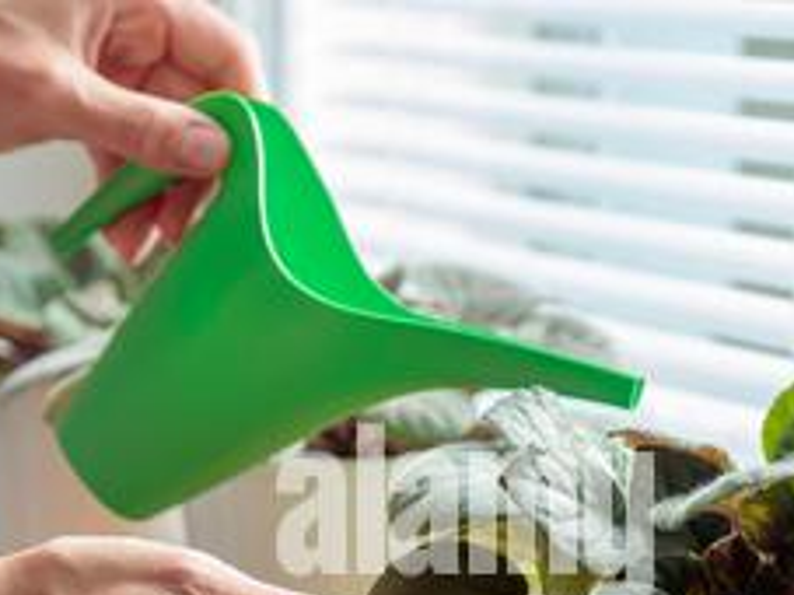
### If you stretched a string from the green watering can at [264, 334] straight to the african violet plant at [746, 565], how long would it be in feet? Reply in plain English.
I get 0.8 feet.

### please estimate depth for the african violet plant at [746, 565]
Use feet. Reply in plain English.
I'd say 4.2 feet.

